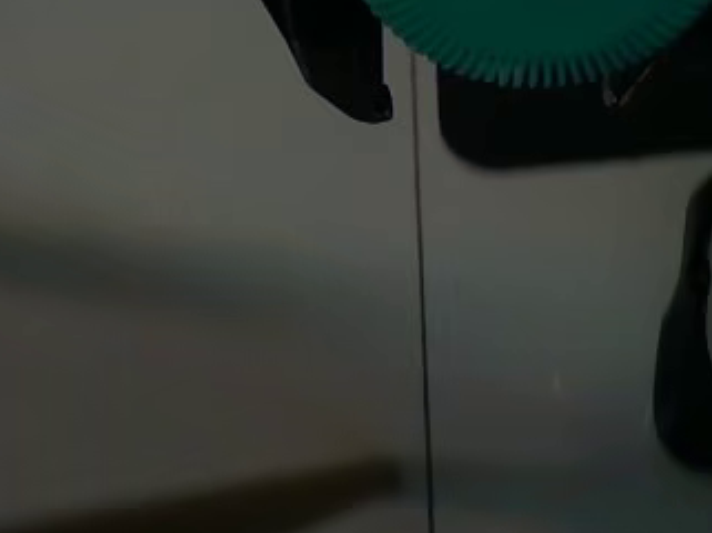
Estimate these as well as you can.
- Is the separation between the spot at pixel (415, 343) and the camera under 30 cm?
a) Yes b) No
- b) No
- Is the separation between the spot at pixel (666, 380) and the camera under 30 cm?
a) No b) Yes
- a) No
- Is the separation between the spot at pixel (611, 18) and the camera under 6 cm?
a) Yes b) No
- b) No
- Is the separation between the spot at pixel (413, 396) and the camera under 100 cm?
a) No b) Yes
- b) Yes
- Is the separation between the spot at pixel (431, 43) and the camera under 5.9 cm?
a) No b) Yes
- a) No
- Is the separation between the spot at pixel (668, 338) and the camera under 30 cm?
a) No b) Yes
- a) No
